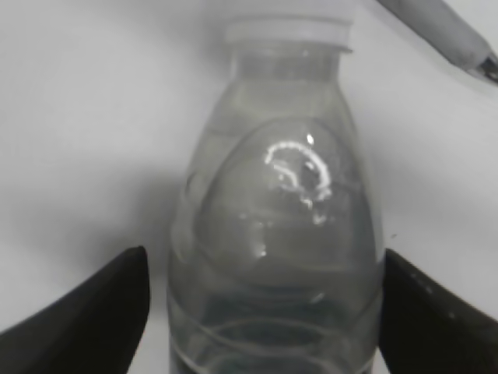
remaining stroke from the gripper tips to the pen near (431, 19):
0.032 meters
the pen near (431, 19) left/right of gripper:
right
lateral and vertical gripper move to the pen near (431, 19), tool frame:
right 0.055 meters, up 0.076 meters
